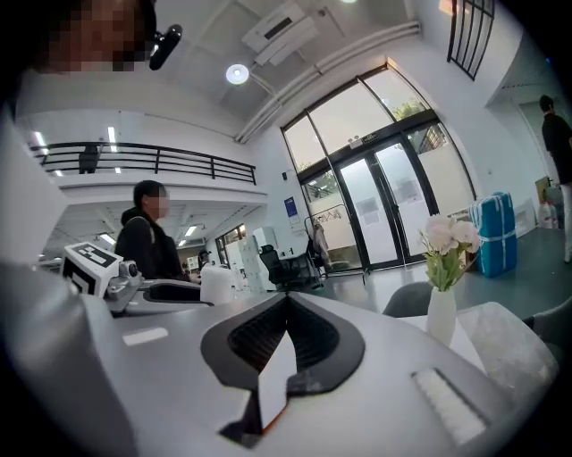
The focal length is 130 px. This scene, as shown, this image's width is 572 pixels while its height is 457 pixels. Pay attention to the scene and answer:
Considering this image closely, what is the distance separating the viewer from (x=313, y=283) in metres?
2.71

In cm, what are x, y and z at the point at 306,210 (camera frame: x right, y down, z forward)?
(40.1, -38.4, 312.2)

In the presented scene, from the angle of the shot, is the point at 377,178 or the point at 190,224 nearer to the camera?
the point at 377,178

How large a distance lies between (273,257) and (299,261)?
0.59 meters

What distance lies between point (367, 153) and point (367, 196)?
0.88m

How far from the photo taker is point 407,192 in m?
1.92

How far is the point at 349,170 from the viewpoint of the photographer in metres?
2.52

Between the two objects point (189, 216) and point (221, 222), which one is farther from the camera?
point (221, 222)

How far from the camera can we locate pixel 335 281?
2.52 m

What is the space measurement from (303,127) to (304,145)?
1.722ft

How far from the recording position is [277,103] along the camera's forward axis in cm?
273.7

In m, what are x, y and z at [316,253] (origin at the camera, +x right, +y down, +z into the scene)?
(0.568, 0.541, 2.695)

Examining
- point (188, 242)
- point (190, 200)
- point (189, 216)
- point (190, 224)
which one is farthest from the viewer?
point (188, 242)

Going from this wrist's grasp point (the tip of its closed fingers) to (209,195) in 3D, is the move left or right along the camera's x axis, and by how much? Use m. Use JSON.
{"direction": "left", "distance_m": 1.575}

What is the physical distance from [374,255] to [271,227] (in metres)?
2.51

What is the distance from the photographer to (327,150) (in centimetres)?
272.6

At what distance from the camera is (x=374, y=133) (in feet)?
6.69

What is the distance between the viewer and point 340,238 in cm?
275.0

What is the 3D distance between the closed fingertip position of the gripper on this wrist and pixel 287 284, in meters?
2.85

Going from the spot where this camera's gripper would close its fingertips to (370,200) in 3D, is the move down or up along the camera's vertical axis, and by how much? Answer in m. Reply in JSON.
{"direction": "up", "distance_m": 0.560}

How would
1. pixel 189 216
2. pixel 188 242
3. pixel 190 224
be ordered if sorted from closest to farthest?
pixel 189 216, pixel 190 224, pixel 188 242

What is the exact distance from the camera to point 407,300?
450mm

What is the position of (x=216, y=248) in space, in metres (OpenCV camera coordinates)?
(-2.966, 0.905, 5.131)

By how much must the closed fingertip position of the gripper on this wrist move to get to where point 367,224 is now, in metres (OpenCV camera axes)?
(1.550, -0.095, 2.325)

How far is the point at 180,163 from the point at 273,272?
2.93 metres

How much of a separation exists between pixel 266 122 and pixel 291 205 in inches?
101.81

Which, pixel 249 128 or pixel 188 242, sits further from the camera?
pixel 188 242
